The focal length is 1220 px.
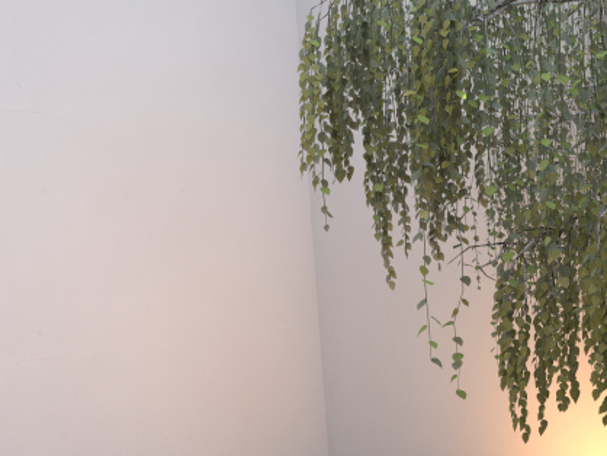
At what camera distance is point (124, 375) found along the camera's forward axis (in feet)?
15.5

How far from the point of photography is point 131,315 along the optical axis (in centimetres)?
478

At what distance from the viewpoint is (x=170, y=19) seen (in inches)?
200

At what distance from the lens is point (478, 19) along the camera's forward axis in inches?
121

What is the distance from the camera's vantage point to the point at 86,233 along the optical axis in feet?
15.4

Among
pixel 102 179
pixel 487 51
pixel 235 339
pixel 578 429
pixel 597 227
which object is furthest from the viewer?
pixel 235 339

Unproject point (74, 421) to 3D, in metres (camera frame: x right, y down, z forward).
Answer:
(-0.82, 0.71, 4.56)

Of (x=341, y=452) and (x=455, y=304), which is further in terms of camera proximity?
(x=341, y=452)

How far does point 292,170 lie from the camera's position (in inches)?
213

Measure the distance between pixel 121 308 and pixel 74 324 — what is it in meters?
0.21

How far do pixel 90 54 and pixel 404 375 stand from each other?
1.73 metres

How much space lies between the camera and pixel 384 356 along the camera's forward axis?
5086 millimetres

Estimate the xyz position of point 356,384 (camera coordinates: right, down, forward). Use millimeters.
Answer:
(230, 667, 5206)

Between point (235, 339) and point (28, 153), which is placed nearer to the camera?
point (28, 153)

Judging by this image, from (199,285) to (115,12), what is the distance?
1.07 m

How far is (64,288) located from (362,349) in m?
1.28

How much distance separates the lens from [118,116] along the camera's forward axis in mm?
4860

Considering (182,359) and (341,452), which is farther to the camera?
(341,452)

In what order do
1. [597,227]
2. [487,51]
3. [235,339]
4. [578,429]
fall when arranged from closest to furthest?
1. [597,227]
2. [487,51]
3. [578,429]
4. [235,339]

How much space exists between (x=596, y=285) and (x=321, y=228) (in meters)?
3.05

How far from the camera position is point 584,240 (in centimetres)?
272

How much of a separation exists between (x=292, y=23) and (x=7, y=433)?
2.16 m

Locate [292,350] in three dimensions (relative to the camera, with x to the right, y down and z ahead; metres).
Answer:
(-0.04, 0.53, 5.27)
